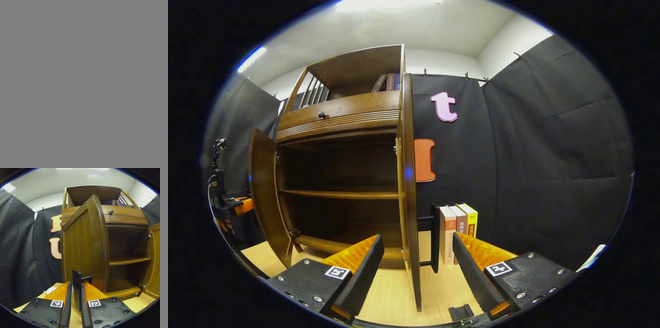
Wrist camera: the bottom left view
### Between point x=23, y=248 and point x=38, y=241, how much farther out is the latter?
20.4 centimetres

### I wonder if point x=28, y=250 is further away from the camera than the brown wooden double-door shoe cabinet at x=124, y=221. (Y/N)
Y

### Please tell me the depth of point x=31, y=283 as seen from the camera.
65.1 centimetres

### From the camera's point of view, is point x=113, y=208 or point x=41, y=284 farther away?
point x=41, y=284

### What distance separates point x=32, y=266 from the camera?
74.3 centimetres

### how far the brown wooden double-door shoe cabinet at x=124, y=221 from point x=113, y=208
10.7 centimetres

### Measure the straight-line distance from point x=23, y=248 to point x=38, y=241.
25.3 centimetres

